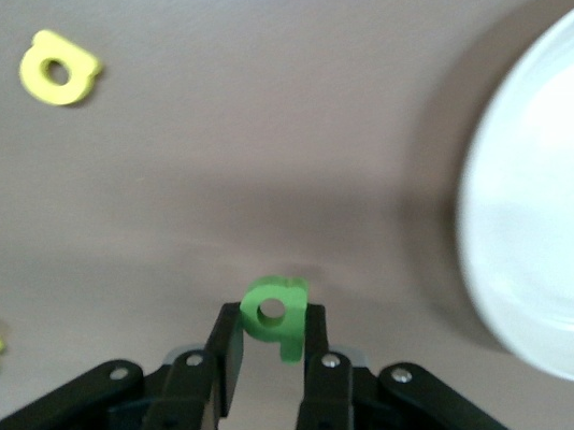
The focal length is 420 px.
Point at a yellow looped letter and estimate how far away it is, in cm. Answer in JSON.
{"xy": [58, 67], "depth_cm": 16.9}
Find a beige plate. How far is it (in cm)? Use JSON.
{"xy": [559, 188], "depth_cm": 20.4}
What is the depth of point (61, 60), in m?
0.16
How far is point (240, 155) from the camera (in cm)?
18.7
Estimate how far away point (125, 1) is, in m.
0.17
